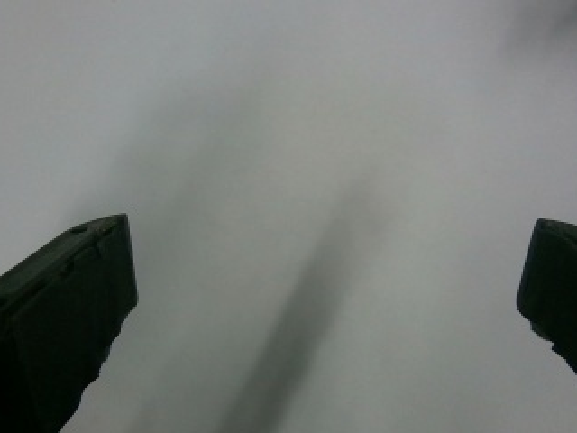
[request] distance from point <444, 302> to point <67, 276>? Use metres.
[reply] ~0.165 m
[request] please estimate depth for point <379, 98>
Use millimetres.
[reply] ~206 mm
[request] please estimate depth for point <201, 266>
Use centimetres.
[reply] ~18.2 cm
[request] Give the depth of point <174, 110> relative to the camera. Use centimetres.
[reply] ~19.8 cm
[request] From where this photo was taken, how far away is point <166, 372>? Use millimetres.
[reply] ~171 mm
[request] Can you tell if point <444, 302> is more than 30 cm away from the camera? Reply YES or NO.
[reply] NO
